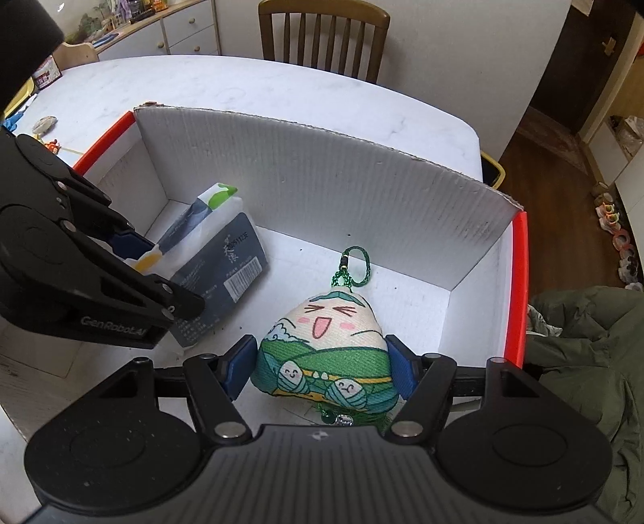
Distance to the point at (196, 44) exceeds distance to the point at (470, 151) by how much? 22.1 inches
Depth estimate for the point at (501, 63), please. 27.5 inches
Is the point at (98, 223) nearer to the camera than the point at (448, 261), or the other way round? the point at (98, 223)
